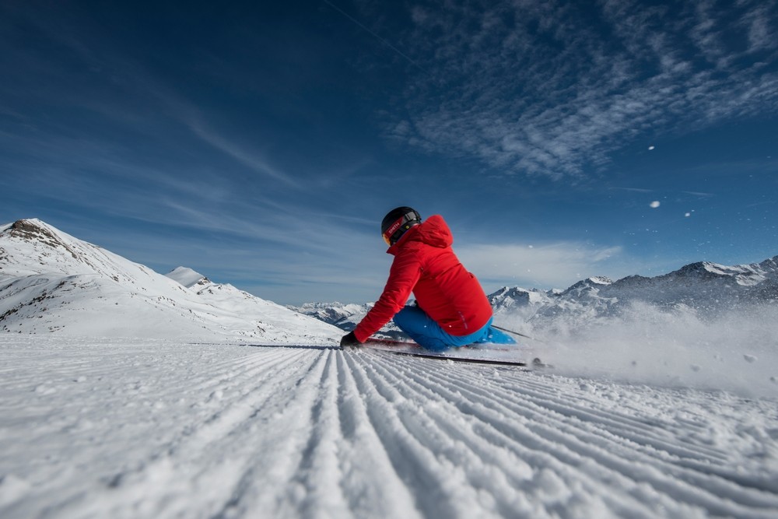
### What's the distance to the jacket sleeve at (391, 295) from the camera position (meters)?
1.914 m

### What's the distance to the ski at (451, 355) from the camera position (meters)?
1.992 m

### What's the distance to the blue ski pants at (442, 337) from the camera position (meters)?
2.167 m

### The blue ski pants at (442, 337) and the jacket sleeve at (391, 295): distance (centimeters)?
46.4 cm

